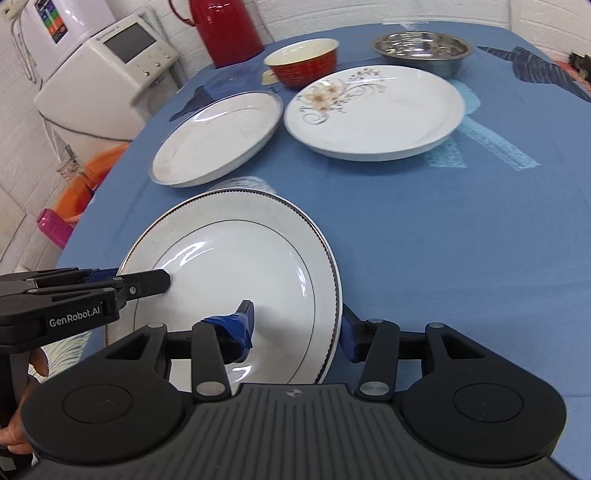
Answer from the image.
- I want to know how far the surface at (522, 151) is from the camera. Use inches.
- It's about 7.6 in away.
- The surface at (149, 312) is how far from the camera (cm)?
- 17.4 cm.
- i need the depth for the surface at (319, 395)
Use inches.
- Somewhere near 2.2 in.
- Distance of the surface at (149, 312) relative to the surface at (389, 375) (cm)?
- approx 17.1 cm
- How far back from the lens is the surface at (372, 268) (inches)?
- Its depth is about 7.1 in.
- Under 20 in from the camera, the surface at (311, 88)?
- Yes.
